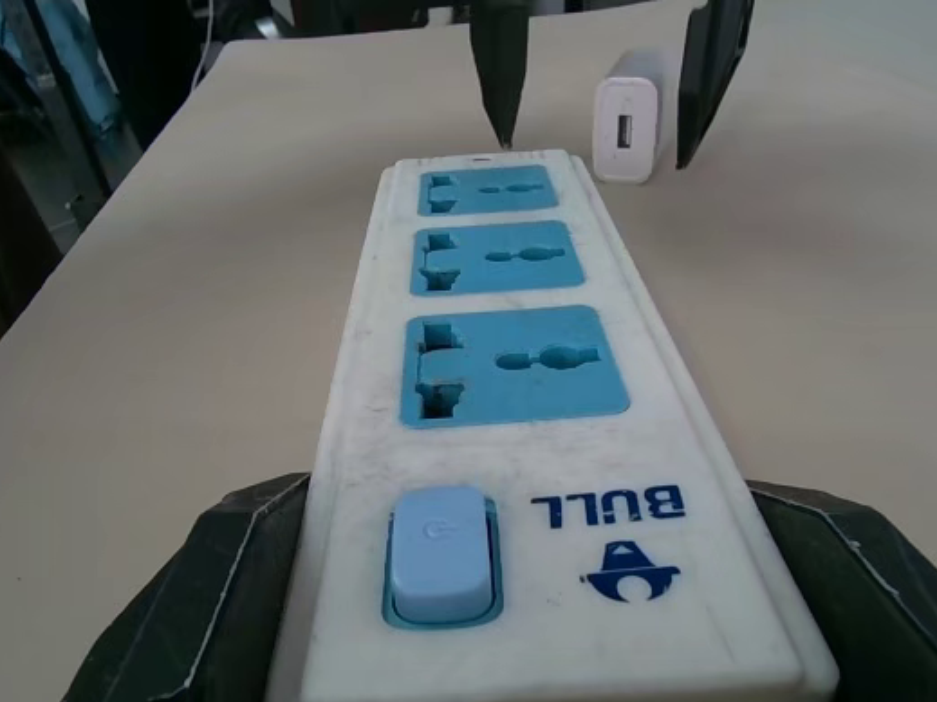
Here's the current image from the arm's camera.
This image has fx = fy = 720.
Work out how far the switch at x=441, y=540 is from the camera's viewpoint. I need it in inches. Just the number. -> 3.0
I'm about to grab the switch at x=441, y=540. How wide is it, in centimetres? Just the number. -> 1.0
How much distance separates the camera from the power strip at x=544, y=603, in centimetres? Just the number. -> 7.3
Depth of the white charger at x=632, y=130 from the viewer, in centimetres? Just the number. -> 25.1
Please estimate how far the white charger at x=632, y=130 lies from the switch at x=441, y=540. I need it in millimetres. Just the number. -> 221
